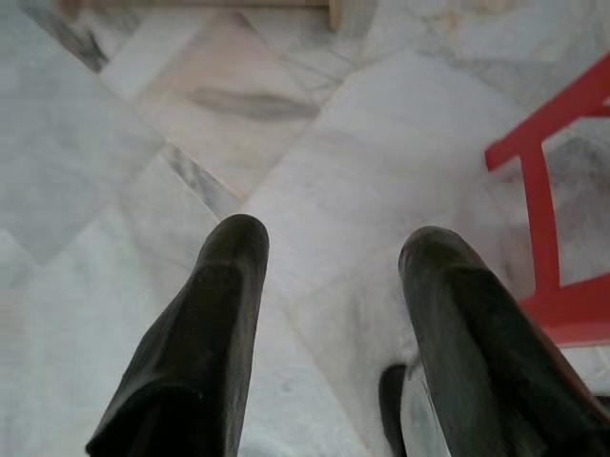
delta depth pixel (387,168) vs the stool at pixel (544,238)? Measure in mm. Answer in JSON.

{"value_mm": 176}

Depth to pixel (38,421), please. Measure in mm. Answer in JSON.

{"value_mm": 608}

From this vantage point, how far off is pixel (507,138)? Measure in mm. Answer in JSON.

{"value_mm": 597}

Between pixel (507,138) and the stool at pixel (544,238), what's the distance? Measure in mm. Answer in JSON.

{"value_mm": 181}

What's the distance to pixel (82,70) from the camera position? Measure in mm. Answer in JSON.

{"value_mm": 814}

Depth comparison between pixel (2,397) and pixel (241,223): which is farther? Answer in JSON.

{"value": "pixel (2,397)"}

